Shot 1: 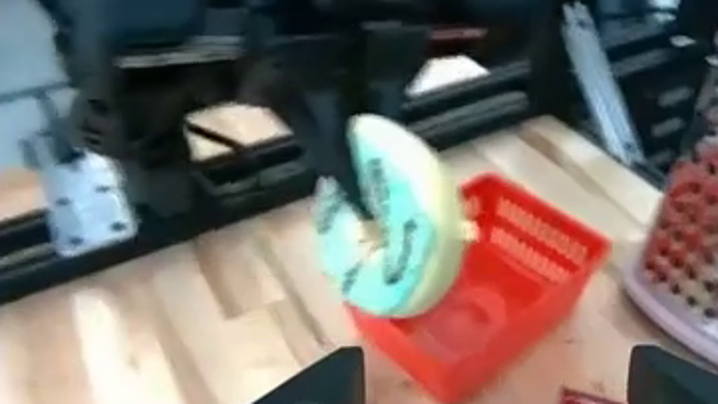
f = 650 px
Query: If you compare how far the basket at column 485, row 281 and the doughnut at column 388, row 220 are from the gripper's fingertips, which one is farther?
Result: the basket
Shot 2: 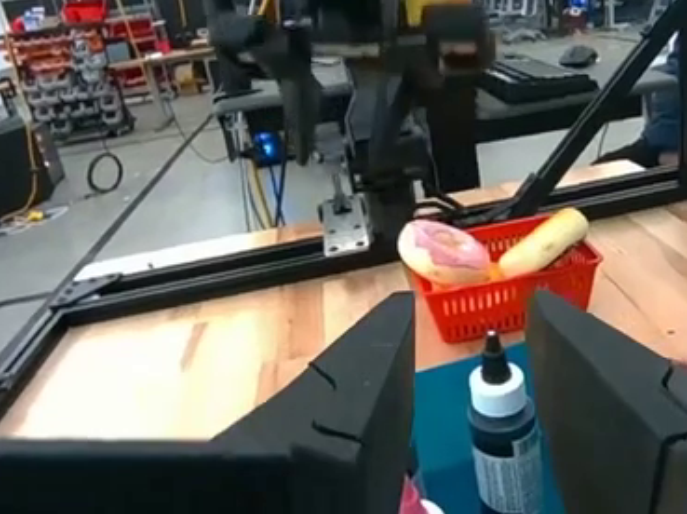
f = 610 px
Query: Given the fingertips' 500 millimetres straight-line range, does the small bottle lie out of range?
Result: no
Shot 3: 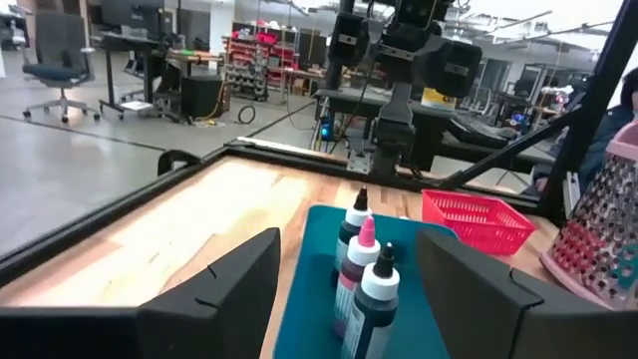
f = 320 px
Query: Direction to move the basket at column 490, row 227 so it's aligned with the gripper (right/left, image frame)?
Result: left
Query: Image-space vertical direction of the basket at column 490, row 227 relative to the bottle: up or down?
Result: up
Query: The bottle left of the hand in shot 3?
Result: no
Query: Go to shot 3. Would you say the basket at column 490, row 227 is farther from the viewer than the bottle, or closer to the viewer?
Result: farther
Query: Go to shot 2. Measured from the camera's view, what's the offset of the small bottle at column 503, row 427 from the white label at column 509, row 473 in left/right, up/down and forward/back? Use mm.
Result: left by 4 millimetres, up by 26 millimetres and back by 7 millimetres
